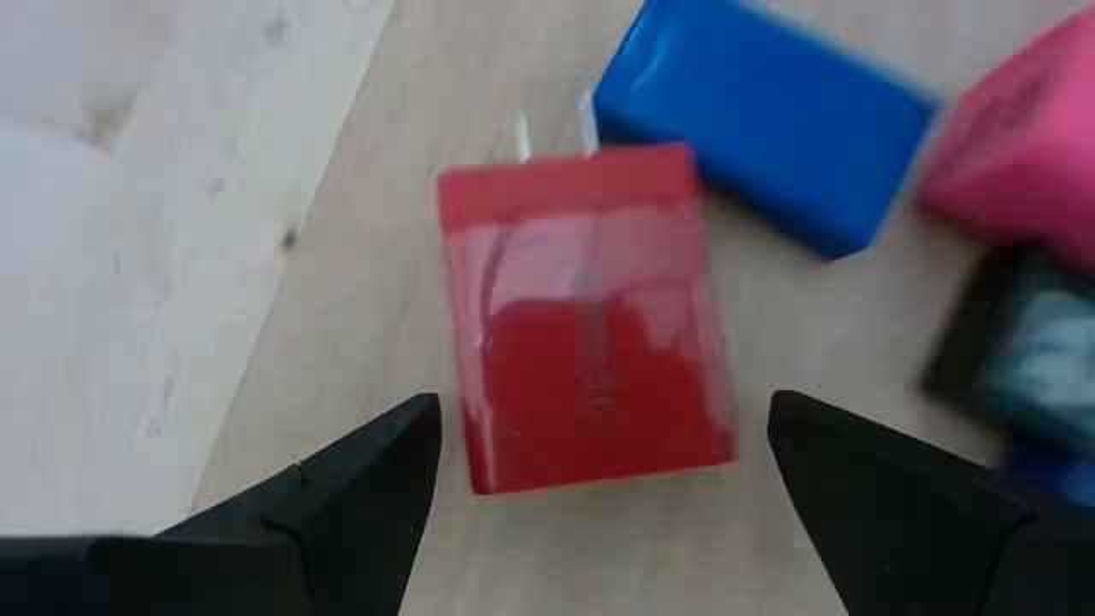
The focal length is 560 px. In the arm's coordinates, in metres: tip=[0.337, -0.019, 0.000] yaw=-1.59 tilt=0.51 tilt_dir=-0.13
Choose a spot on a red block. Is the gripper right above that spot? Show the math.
Red block: at (591, 308)
Where the gripper would land: (603, 410)
Offset right in the picture ≈ -0.003 m
Offset up in the picture ≈ 0.018 m
Picture right, in the arm's axes = (cos(yaw), sin(yaw)) = (cos(-1.59), sin(-1.59)) = (-0.019, -1.000)
Picture up, in the arm's axes = (-sin(yaw), cos(yaw)) = (1.000, -0.019)
Move = offset right × picture right + offset up × picture up = -0.003 × (-0.019, -1.000) + 0.018 × (1.000, -0.019) = (0.018, 0.003) m
Target = tip + move = (0.337, -0.019) + (0.018, 0.003) = (0.355, -0.016) m
Length of the move = √(0.018² + 0.003²) = 0.018 m
Lined up (within 0.02 m)? 0.018 < 0.02, so yes
